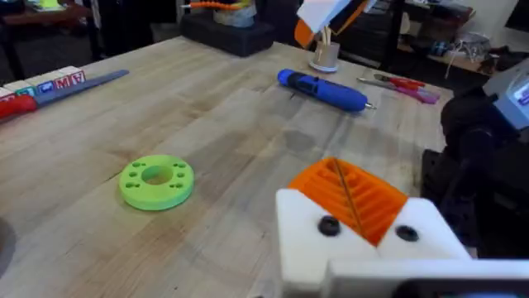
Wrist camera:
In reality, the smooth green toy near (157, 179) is 0.087 m wide.
